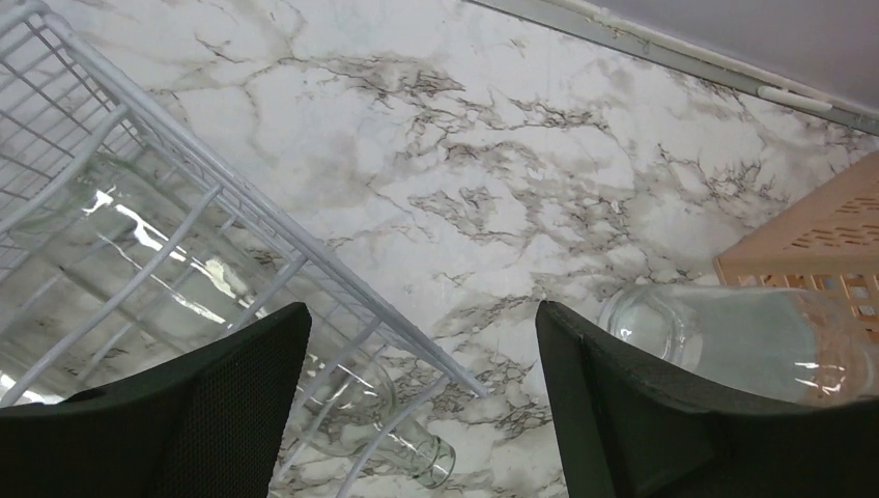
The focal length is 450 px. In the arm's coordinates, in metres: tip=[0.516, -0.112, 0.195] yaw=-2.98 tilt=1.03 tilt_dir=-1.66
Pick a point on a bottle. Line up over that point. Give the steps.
Bottle: at (770, 341)
Spot straight below the gripper: (334, 307)
Gap right in the image ≈ 0.231 m
Gap up in the image ≈ -0.020 m
Image right, in the arm's axes = (cos(yaw), sin(yaw)) = (cos(-2.98), sin(-2.98)) = (-0.987, -0.161)
Image up, in the arm's axes = (-sin(yaw), cos(yaw)) = (0.161, -0.987)
Move = gap right * image right + gap up * image up = 0.231 * (-0.987, -0.161) + (-0.020) * (0.161, -0.987) = (-0.231, -0.017) m
New position = tip + move = (0.516, -0.112) + (-0.231, -0.017) = (0.285, -0.129) m
Distance to move = sqrt((-0.231)^2 + (-0.017)^2) = 0.232 m
Already lined up (within 0.02 m)? 0.232 >= 0.02, so no
